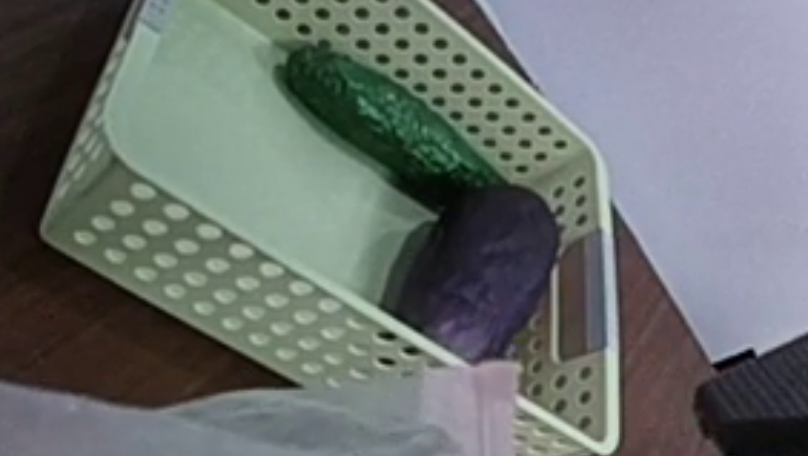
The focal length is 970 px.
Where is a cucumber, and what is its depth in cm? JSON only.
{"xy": [371, 113], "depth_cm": 51.8}
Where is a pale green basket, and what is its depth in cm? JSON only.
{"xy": [319, 228], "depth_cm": 49.9}
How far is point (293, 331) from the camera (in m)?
0.410
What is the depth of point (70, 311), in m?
0.389
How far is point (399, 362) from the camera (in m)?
0.408
